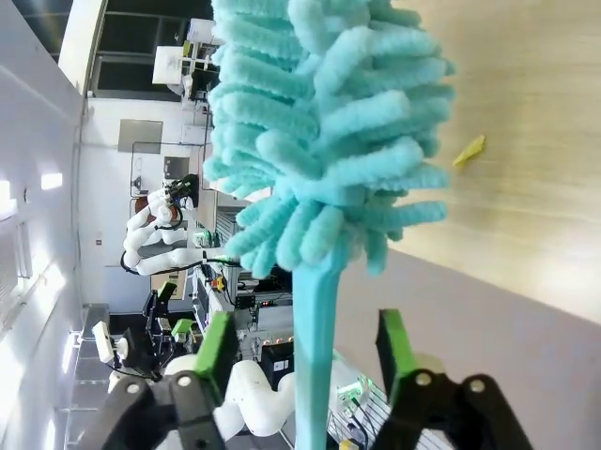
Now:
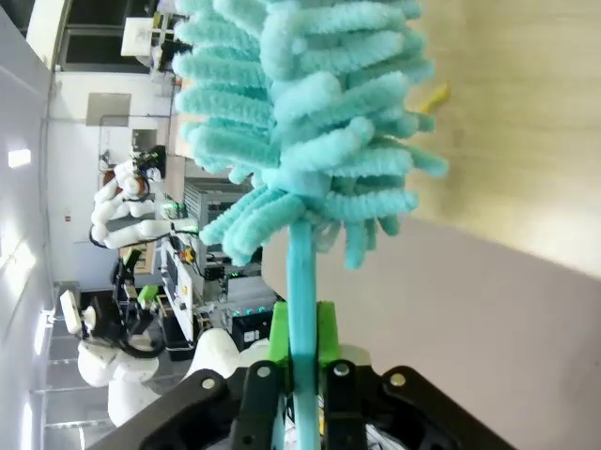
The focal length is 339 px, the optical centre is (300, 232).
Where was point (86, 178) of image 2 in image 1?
[118, 203]
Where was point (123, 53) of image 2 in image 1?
[154, 81]
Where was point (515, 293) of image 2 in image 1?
[545, 328]
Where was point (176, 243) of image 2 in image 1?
[207, 271]
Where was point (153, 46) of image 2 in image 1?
[184, 75]
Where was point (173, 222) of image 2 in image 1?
[205, 251]
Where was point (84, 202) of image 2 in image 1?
[115, 227]
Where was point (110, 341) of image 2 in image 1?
[142, 372]
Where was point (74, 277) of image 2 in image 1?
[104, 299]
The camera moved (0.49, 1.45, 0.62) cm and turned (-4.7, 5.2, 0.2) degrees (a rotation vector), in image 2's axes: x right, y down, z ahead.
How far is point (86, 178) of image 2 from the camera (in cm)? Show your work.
Same point in image 1: (118, 203)
Lens distortion: too large to triangulate
Depth ≈ 524.7 cm
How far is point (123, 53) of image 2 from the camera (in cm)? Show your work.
Same point in image 1: (154, 81)
Lens distortion: too large to triangulate
Depth ≈ 386.2 cm
